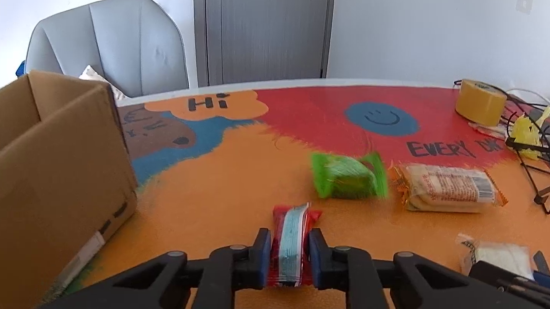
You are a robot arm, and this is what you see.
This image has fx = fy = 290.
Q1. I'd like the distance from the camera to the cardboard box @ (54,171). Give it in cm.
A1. 10.3

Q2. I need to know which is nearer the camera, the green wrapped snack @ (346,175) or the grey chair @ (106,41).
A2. green wrapped snack

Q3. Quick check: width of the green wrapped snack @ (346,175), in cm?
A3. 3.2

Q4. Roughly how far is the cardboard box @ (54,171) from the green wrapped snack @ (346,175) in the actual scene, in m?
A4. 0.176

